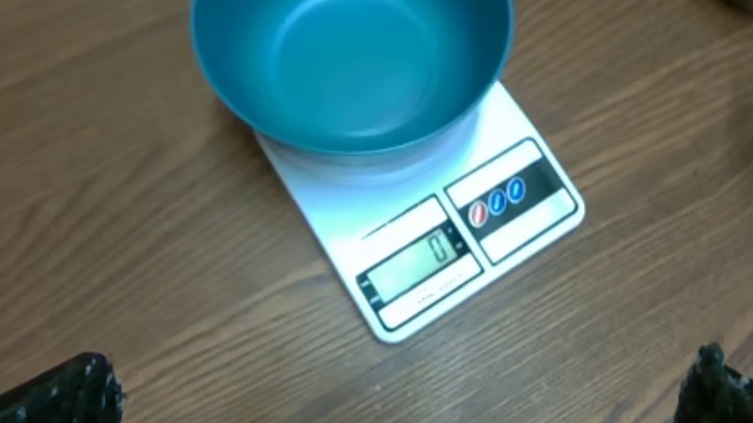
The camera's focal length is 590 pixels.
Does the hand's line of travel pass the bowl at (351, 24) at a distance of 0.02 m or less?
no
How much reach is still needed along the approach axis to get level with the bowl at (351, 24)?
Roughly 0.306 m.
